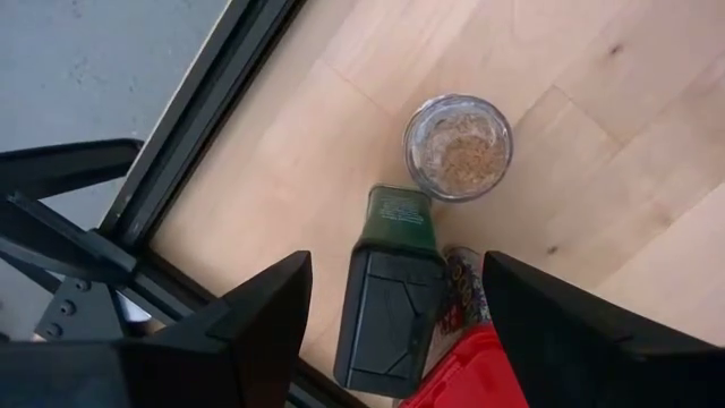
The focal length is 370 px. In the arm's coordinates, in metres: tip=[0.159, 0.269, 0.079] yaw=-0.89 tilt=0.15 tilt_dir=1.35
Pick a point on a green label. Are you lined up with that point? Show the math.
Green label: pixel (400, 220)
Spot straight below the gripper: (399, 267)
Error right in the image ≈ 0.000 m
Error up in the image ≈ 0.008 m
Image right, in the arm's axes = (cos(yaw), sin(yaw)) = (cos(-0.89), sin(-0.89)) = (0.629, -0.777)
Image up, in the arm's axes = (-sin(yaw), cos(yaw)) = (0.777, 0.629)
Move = error right × image right + error up × image up = 0.000 × (0.629, -0.777) + 0.008 × (0.777, 0.629) = (0.006, 0.005) m
Goal = tip + move = (0.159, 0.269) + (0.006, 0.005) = (0.165, 0.274) m
Distance to move = √(0.006² + 0.005²) = 0.008 m
Lined up (within 0.02 m)? 0.008 < 0.02, so yes
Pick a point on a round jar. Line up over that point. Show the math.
Round jar: pixel (458, 144)
Spot straight below the gripper: (399, 267)
Error right in the image ≈ 0.019 m
Error up in the image ≈ 0.036 m
Image right, in the arm's axes = (cos(yaw), sin(yaw)) = (cos(-0.89), sin(-0.89)) = (0.629, -0.777)
Image up, in the arm's axes = (-sin(yaw), cos(yaw)) = (0.777, 0.629)
Move = error right × image right + error up × image up = 0.019 × (0.629, -0.777) + 0.036 × (0.777, 0.629) = (0.040, 0.008) m
Goal = tip + move = (0.159, 0.269) + (0.040, 0.008) = (0.199, 0.277) m
Distance to move = √(0.040² + 0.008²) = 0.041 m
Lined up before the move (within 0.02 m)? 0.041 ≥ 0.02, so no
